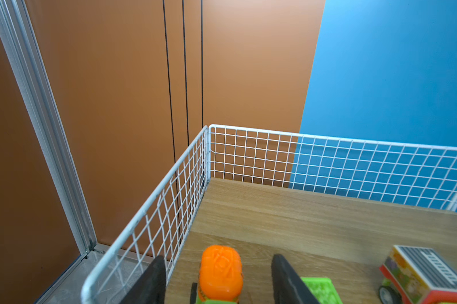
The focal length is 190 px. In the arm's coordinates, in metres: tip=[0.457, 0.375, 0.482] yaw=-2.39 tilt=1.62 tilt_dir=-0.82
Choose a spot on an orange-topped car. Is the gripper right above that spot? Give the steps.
Orange-topped car: at (219, 273)
Going straight down, the gripper lands at: (216, 265)
Offset right in the picture: about 0.002 m
Offset up in the picture: about -0.004 m
Picture right, in the arm's axes = (cos(yaw), sin(yaw)) = (cos(-2.39), sin(-2.39)) = (-0.731, -0.683)
Picture up, in the arm's axes = (-sin(yaw), cos(yaw)) = (0.683, -0.731)
Move = offset right * picture right + offset up * picture up = 0.002 * (-0.731, -0.683) + (-0.004) * (0.683, -0.731) = (-0.004, 0.002) m
New position = tip + move = (0.457, 0.375) + (-0.004, 0.002) = (0.453, 0.377) m
Distance to move = sqrt((-0.004)^2 + 0.002^2) = 0.004 m
Lined up (within 0.02 m)? 0.004 < 0.02, so yes
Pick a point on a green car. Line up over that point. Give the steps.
Green car: at (322, 294)
Going straight down, the gripper lands at: (216, 265)
Offset right in the picture: about 0.058 m
Offset up in the picture: about 0.001 m
Picture right, in the arm's axes = (cos(yaw), sin(yaw)) = (cos(-2.39), sin(-2.39)) = (-0.731, -0.683)
Picture up, in the arm's axes = (-sin(yaw), cos(yaw)) = (0.683, -0.731)
Move = offset right * picture right + offset up * picture up = 0.058 * (-0.731, -0.683) + 0.001 * (0.683, -0.731) = (-0.042, -0.040) m
New position = tip + move = (0.457, 0.375) + (-0.042, -0.040) = (0.415, 0.335) m
Distance to move = sqrt((-0.042)^2 + (-0.040)^2) = 0.058 m
Lined up before the move (within 0.02 m)? 0.058 >= 0.02, so no
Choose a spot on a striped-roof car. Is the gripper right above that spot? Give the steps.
Striped-roof car: at (430, 280)
Going straight down, the gripper lands at: (216, 265)
Offset right in the picture: about 0.119 m
Offset up in the picture: about 0.004 m
Picture right, in the arm's axes = (cos(yaw), sin(yaw)) = (cos(-2.39), sin(-2.39)) = (-0.731, -0.683)
Picture up, in the arm's axes = (-sin(yaw), cos(yaw)) = (0.683, -0.731)
Move = offset right * picture right + offset up * picture up = 0.119 * (-0.731, -0.683) + 0.004 * (0.683, -0.731) = (-0.084, -0.084) m
New position = tip + move = (0.457, 0.375) + (-0.084, -0.084) = (0.373, 0.291) m
Distance to move = sqrt((-0.084)^2 + (-0.084)^2) = 0.119 m
Lined up (within 0.02 m)? 0.119 >= 0.02, so no
